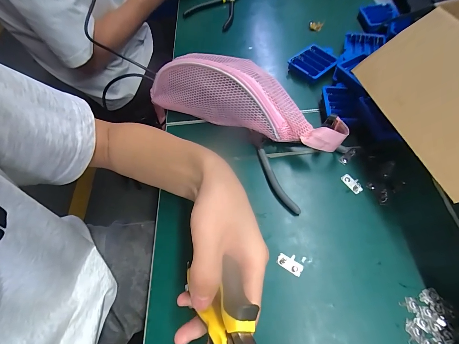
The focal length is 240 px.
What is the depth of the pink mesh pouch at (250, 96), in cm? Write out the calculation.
Edges: (151, 90), (348, 128)
True span ≈ 29.2 cm
Span in the image = √((348 - 151)² + (128 - 90)²) = 201 px
Distance = focal length · true span / span in the image = 240 · 29.2 / 201 = 34.9 cm
